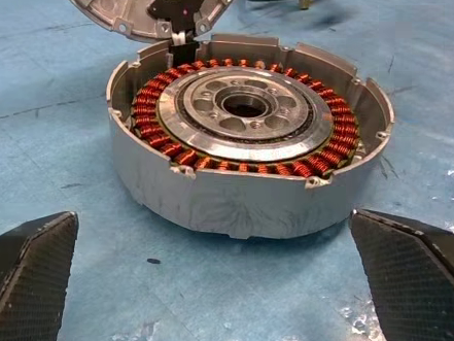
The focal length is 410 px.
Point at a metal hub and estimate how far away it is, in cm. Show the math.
Position in the image: (287, 130)
Edge pixels: (158, 110), (332, 119)
Apparent span = √((332 − 158)² + (119 − 110)²) = 174 px
Actual span ≈ 6.0 cm
Depth = focal length × actual span / apparent span = 410 × 6.0 / 174 = 14.1 cm
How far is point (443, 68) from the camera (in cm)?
23.0
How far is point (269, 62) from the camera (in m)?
0.174
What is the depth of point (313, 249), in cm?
13.2
